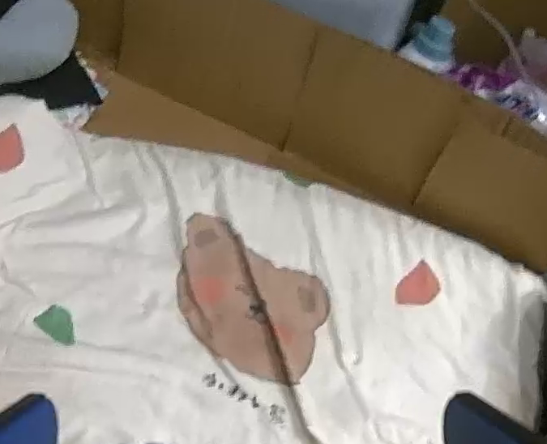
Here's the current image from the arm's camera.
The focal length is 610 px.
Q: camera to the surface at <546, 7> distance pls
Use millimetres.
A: Around 881 millimetres
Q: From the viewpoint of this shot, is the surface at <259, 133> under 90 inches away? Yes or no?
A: Yes
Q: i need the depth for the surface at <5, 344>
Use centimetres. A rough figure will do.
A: Around 58 centimetres
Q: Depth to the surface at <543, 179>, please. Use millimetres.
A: Around 706 millimetres
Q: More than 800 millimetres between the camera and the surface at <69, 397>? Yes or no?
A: No
